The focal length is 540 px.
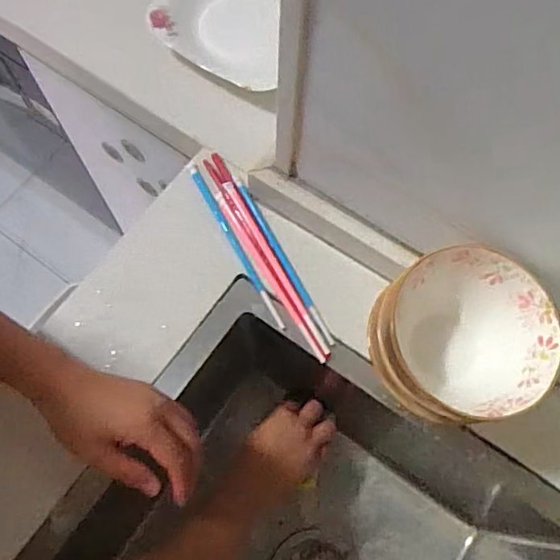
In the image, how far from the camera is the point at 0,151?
1.51 m

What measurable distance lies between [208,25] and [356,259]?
37.1cm

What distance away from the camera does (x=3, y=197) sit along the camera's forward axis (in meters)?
1.51

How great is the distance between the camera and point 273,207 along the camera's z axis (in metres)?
0.55

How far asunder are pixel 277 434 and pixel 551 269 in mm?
302

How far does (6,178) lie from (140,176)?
87.8 centimetres

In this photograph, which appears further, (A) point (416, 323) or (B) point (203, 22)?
(B) point (203, 22)

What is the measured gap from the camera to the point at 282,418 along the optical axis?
0.56 meters

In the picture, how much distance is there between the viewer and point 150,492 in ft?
1.29

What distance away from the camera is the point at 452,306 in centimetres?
44.2

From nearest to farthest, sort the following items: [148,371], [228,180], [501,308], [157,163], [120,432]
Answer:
[120,432]
[501,308]
[148,371]
[228,180]
[157,163]

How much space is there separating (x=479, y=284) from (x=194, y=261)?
0.868ft

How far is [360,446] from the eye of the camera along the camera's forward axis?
65.1cm

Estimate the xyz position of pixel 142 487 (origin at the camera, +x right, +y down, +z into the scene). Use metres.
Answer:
(-0.100, 0.151, 0.393)

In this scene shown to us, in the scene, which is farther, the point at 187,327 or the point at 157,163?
the point at 157,163

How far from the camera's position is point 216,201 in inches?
21.54

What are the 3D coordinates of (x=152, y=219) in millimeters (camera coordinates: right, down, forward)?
(-130, -62, 552)

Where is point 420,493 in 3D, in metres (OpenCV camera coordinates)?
(0.167, 0.254, 0.642)

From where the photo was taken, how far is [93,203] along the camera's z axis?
1445mm

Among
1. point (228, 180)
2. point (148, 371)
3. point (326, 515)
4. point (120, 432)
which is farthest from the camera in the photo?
point (326, 515)

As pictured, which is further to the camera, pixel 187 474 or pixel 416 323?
pixel 416 323

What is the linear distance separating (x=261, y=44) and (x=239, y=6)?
0.05m

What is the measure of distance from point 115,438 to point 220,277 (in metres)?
0.19
